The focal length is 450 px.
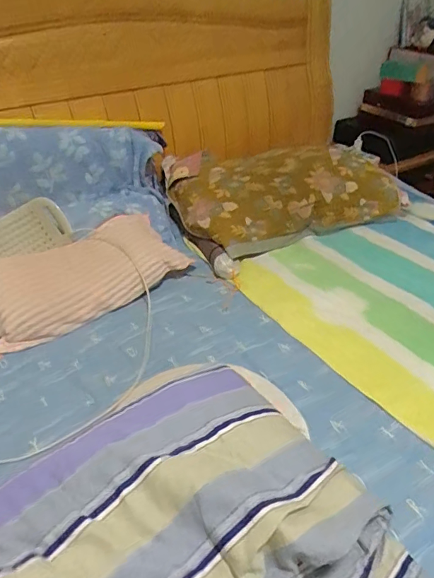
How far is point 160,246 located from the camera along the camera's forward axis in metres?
1.201

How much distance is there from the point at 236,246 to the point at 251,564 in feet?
2.724

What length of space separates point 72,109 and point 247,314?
79.5 cm

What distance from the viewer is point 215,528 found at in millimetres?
576

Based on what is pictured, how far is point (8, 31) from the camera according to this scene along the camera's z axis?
45.58 inches

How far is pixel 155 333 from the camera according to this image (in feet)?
3.492

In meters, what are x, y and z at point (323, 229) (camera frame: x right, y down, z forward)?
(0.334, -0.185, 1.402)

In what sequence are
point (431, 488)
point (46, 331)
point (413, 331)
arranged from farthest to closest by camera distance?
point (413, 331) → point (46, 331) → point (431, 488)

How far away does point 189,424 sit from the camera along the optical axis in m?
0.691

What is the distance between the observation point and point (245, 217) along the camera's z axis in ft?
4.187

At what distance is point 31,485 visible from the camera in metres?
0.620

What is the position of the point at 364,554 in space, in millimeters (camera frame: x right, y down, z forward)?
(206, 371, 624)

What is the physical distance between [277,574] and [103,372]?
54.8 cm

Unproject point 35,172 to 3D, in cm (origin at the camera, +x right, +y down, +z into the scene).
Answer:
(-48.0, -30.8, 118.1)

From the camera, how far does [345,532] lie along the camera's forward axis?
0.574 metres

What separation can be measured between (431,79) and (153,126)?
1.257m

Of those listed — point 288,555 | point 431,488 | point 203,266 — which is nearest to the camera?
point 288,555

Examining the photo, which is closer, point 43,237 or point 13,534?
point 13,534

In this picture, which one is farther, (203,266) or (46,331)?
(203,266)

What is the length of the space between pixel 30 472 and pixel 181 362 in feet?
1.330

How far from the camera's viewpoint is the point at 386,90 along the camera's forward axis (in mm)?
1904

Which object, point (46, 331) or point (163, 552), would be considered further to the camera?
point (46, 331)

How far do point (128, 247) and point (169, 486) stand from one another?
0.714 m
